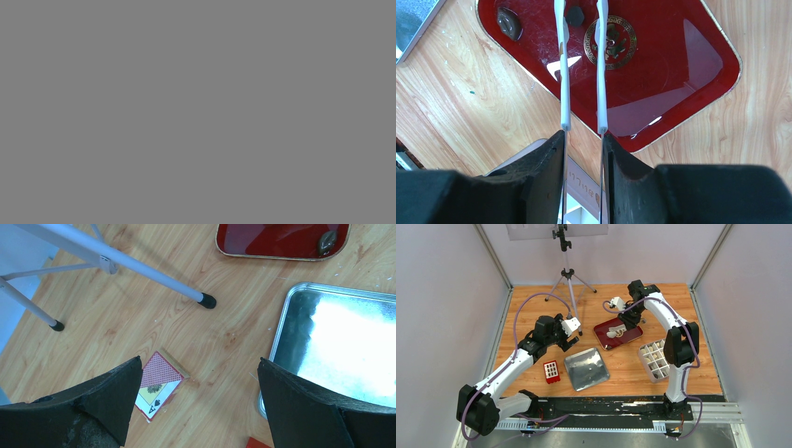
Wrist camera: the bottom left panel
How far apart are the jaw tips and the silver tray near column 298, row 317?
approximately 179 millimetres

how far left or right do the fingers have to go to be in line with the playing-card pack near column 158, row 383
left by 64 millimetres

If the end effector travels 25 millimetres straight along where it's pointed, does it stop short of the playing-card pack near column 158, row 383?
yes

